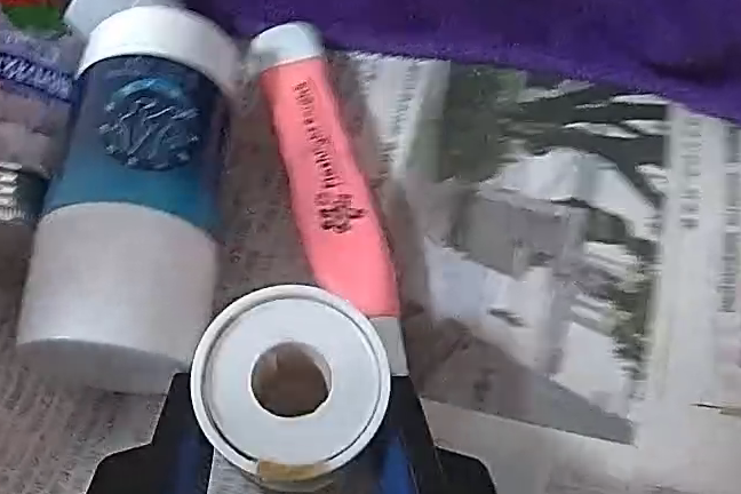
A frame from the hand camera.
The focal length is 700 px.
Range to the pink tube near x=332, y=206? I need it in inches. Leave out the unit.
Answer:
5.6
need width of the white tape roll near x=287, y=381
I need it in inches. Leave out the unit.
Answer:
1.2
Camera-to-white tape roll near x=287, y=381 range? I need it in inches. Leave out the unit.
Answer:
4.2
